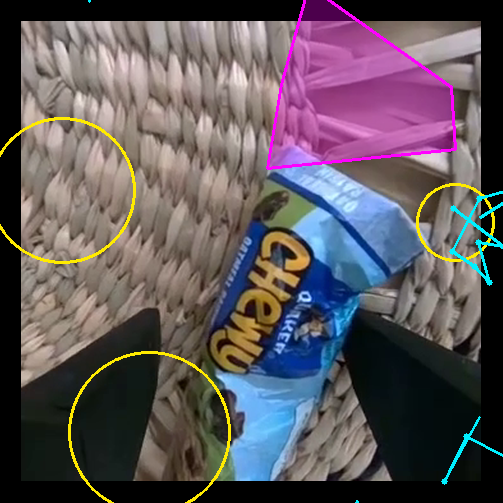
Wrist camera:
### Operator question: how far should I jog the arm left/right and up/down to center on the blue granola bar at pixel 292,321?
right by 1cm and up by 1cm

